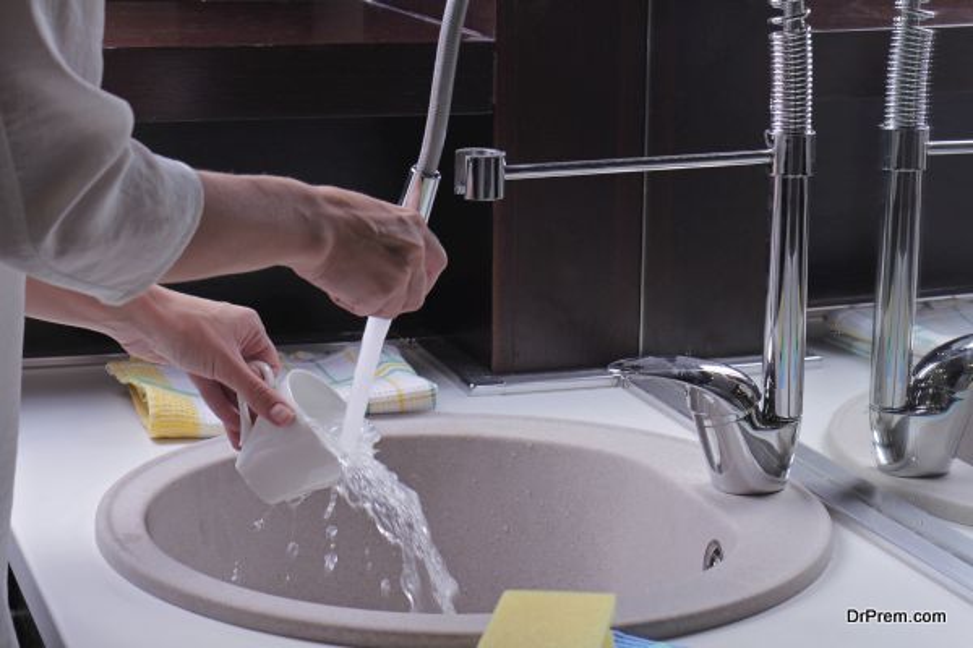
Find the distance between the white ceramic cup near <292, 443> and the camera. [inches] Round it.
73 inches
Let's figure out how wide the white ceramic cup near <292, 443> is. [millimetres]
95 millimetres
